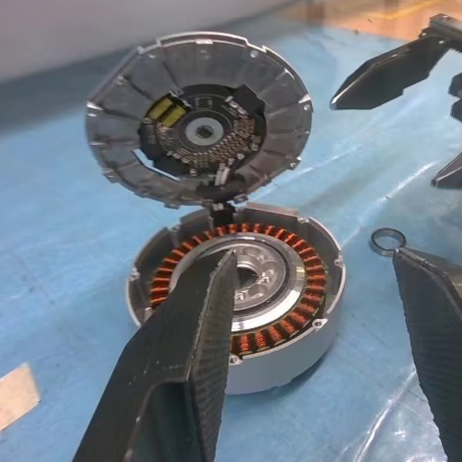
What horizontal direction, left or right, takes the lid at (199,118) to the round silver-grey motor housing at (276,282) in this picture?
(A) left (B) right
(B) right
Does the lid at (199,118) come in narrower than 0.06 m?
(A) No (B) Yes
(A) No
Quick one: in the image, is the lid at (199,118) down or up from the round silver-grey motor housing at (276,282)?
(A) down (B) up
(B) up
